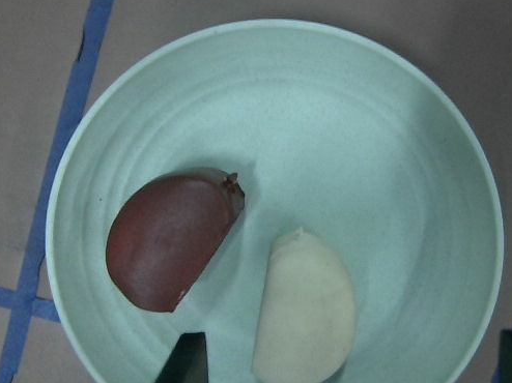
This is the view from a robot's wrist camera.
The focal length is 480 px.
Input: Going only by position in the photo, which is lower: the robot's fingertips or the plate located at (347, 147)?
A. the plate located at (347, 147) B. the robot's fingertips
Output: B
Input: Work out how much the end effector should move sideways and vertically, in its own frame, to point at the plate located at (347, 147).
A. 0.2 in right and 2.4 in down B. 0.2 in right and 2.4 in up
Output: B
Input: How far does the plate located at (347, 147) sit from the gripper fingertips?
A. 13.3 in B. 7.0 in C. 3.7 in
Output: C
